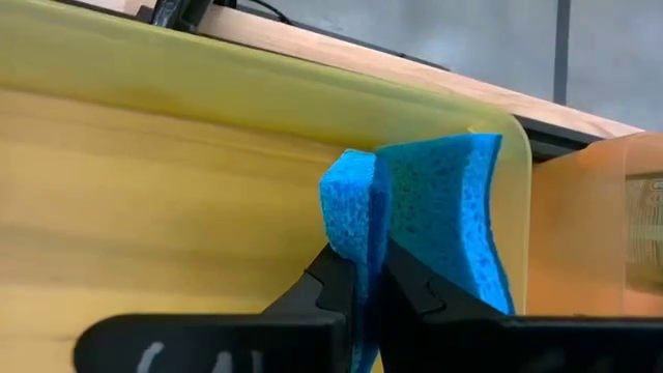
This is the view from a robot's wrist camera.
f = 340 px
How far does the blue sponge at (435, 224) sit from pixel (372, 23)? About 45.6 inches.
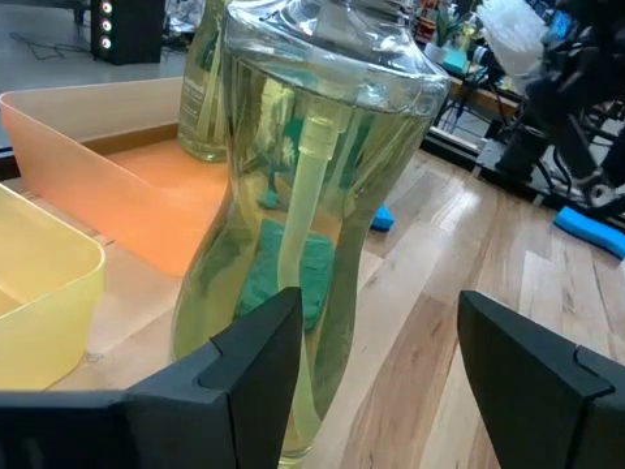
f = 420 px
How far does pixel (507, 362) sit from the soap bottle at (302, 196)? About 2.6 inches.
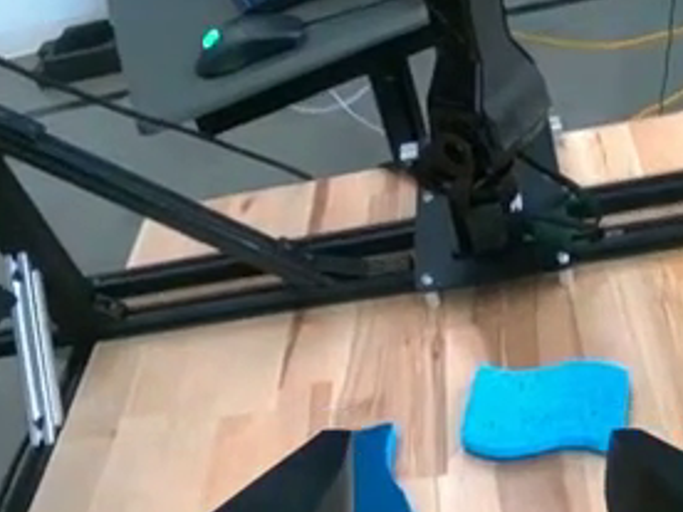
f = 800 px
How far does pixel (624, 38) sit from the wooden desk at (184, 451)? About 94.1 inches.
